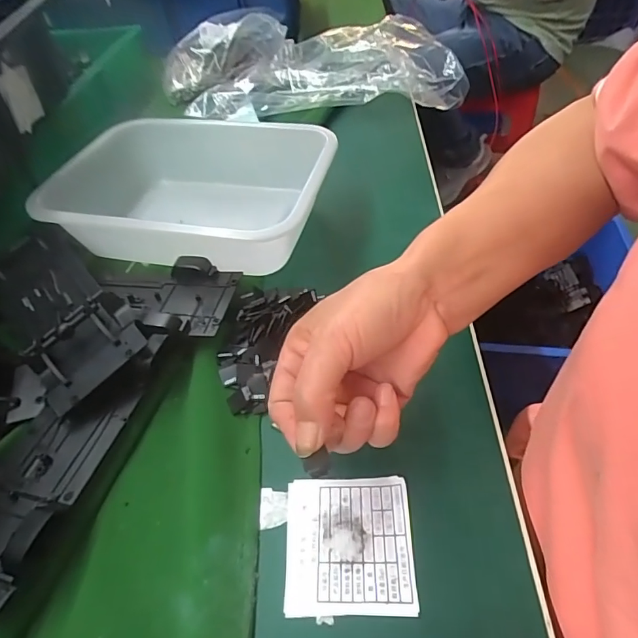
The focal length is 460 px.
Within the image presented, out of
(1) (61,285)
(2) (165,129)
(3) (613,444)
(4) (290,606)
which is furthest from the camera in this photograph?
(2) (165,129)

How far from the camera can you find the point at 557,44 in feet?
3.963

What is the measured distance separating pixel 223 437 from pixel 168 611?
9.9 centimetres

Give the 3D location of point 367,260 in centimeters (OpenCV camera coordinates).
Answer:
(7.6, -9.3, 72.3)

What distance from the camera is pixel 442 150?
137.6 cm

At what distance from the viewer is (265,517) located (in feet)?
0.879

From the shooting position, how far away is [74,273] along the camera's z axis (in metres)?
0.358

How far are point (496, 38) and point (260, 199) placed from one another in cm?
107.0

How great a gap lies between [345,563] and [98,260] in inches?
13.41

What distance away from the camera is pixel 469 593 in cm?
23.3

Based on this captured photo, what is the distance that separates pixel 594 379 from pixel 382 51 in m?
0.589

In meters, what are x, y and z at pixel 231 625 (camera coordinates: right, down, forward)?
(-0.043, 0.150, 0.224)

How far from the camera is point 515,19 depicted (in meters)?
1.198

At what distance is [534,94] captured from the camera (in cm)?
133.5

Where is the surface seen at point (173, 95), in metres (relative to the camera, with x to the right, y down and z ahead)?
(-0.220, -0.339, 0.694)

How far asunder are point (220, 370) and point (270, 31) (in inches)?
23.12

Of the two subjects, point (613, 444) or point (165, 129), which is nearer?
point (613, 444)

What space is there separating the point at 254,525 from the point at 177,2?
834mm

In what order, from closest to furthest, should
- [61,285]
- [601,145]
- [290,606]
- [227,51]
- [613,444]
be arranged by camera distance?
[613,444], [290,606], [601,145], [61,285], [227,51]

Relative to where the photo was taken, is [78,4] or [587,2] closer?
[78,4]

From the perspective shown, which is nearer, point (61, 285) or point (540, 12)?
point (61, 285)

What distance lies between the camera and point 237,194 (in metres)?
0.496

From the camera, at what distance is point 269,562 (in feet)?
0.825
